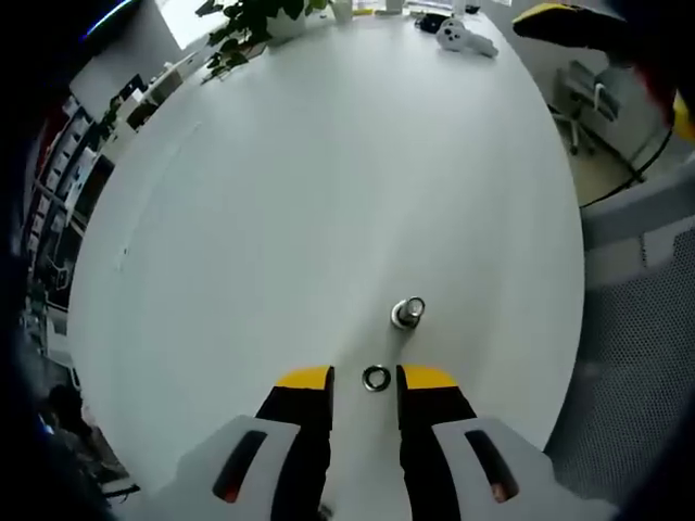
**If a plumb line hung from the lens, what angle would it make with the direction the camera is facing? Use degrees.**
21

